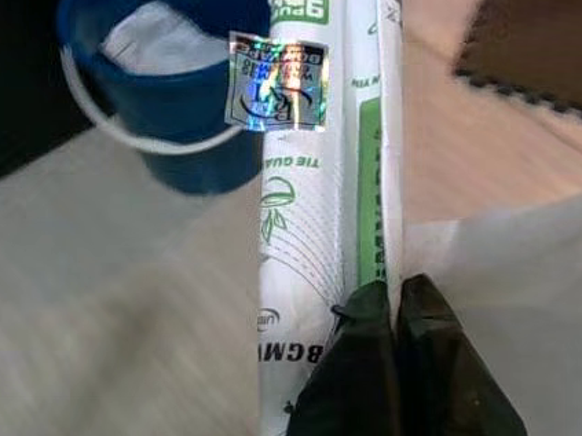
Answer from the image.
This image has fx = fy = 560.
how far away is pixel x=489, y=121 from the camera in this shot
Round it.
The depth is 103 cm.
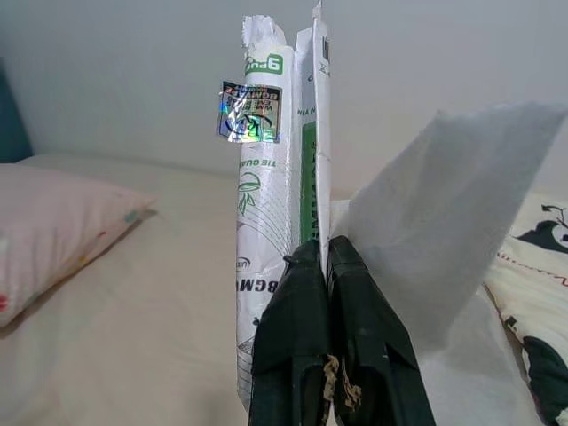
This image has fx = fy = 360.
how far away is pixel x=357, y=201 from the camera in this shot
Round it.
The depth is 12 cm.
